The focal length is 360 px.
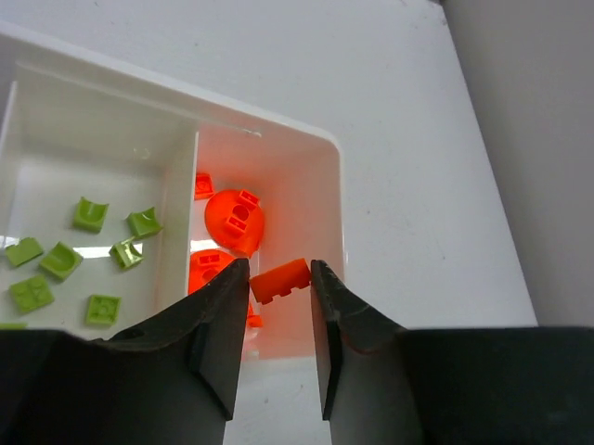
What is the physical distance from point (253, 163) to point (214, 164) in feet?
0.089

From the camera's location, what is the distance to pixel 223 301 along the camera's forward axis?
0.334ft

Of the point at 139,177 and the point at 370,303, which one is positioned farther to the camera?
the point at 370,303

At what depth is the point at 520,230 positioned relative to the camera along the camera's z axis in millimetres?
555

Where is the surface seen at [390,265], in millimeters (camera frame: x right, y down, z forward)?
(94, 39, 373)

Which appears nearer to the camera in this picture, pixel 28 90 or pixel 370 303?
pixel 28 90

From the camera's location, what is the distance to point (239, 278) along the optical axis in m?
0.131

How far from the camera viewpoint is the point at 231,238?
0.879 feet

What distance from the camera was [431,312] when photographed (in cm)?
39.2

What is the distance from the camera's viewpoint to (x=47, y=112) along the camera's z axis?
7.50 inches

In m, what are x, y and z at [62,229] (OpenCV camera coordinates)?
(-0.142, 0.001, 0.215)

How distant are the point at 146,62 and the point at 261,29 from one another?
5.03 inches

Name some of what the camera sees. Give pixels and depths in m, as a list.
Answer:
- small orange brick (280, 281): 0.141 m
- tray (336, 157): 0.235 m

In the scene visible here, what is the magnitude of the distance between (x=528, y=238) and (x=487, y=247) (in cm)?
11.3

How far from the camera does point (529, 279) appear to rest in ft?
1.803

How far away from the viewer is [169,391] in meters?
0.060

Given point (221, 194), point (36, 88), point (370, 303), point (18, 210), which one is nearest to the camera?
point (36, 88)

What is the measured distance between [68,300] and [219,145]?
128mm
